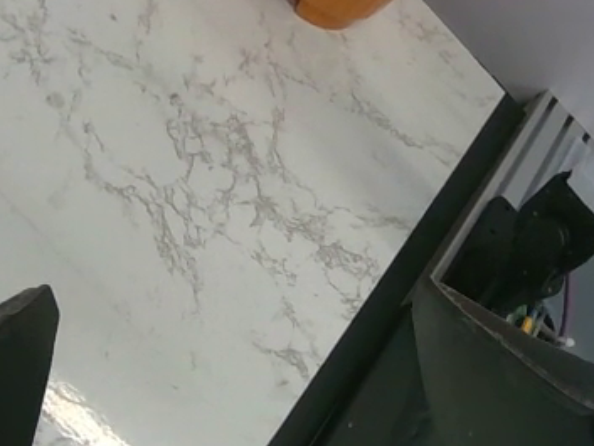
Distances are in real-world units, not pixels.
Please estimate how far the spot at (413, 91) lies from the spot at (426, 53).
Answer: About 2.5 inches
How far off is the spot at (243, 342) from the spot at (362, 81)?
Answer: About 11.8 inches
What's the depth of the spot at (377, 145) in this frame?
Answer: About 24.7 inches
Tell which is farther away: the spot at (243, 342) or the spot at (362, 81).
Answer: The spot at (362, 81)
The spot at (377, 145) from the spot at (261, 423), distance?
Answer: About 11.3 inches
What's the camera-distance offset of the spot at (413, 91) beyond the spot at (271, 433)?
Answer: About 8.6 inches
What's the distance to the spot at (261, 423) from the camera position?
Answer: About 18.3 inches
